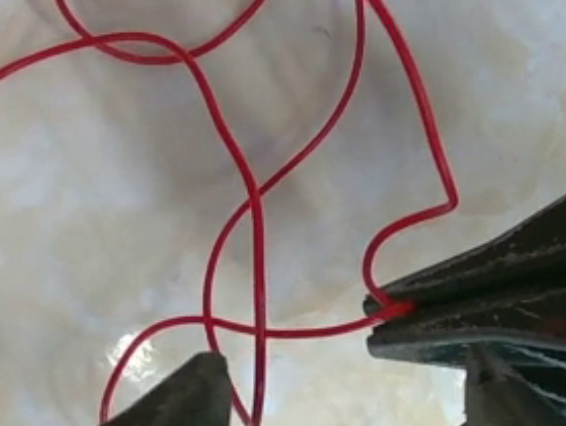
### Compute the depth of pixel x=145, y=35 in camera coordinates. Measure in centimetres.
~19 centimetres

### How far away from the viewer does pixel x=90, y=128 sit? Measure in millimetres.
~192 millimetres

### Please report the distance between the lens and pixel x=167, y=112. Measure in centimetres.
~20 centimetres

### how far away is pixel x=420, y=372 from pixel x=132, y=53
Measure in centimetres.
~12 centimetres

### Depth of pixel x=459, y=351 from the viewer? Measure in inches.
~7 inches

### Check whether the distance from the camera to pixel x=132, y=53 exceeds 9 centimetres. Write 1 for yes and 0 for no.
1

